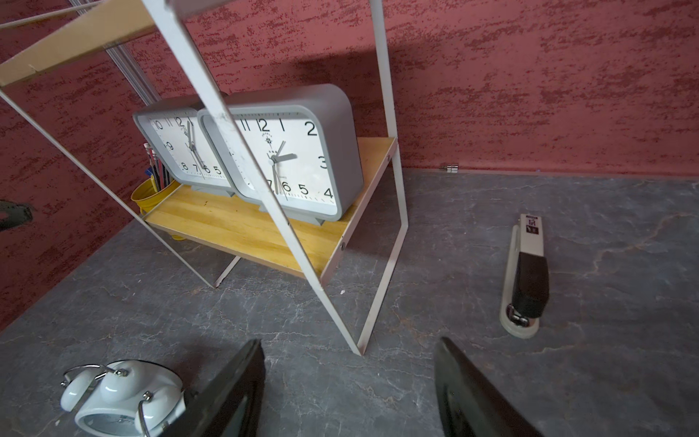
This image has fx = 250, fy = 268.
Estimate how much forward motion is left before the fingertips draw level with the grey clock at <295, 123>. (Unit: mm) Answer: about 138 mm
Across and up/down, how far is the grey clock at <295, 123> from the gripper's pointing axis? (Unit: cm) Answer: left: 4.1 cm, up: 6.1 cm
